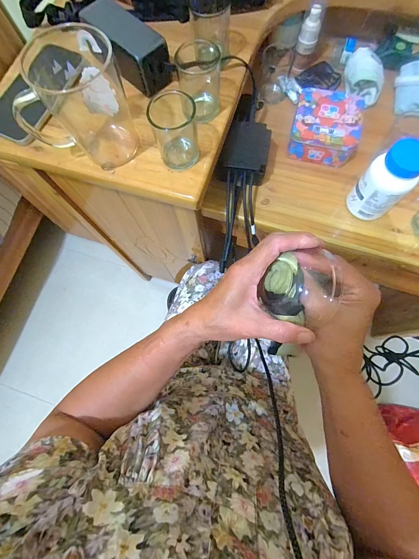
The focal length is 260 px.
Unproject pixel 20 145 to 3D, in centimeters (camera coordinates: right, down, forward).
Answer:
(-25.6, -18.2, 35.9)

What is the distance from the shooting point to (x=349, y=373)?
0.25 meters

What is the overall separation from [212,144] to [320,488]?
421mm

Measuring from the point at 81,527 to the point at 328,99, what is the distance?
0.58 meters

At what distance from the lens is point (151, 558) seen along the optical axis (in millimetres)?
167

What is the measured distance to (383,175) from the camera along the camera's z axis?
34.5 centimetres

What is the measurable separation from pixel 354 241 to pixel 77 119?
1.427ft

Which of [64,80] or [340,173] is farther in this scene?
[340,173]

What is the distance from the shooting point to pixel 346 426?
0.884 feet

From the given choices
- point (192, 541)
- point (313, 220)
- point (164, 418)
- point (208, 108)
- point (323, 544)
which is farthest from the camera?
point (313, 220)

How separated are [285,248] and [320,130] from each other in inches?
10.49

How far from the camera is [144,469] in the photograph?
0.757 feet

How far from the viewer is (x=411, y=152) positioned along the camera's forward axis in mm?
317

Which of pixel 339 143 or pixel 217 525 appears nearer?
pixel 217 525

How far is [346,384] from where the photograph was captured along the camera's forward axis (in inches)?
10.06

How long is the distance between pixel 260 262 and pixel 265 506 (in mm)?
226

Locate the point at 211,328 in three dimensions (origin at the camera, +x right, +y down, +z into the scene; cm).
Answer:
(0.2, 5.0, 26.6)

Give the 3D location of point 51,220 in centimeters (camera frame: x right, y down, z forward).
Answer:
(-66.6, -24.9, 111.1)

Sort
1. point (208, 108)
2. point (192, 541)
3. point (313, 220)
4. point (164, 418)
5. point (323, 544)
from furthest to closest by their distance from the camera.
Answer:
point (313, 220) → point (208, 108) → point (164, 418) → point (323, 544) → point (192, 541)

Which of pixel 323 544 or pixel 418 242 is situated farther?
pixel 418 242

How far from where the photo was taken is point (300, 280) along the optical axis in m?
0.25

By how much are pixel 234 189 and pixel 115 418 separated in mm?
354

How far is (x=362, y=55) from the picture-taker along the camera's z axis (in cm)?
43.8
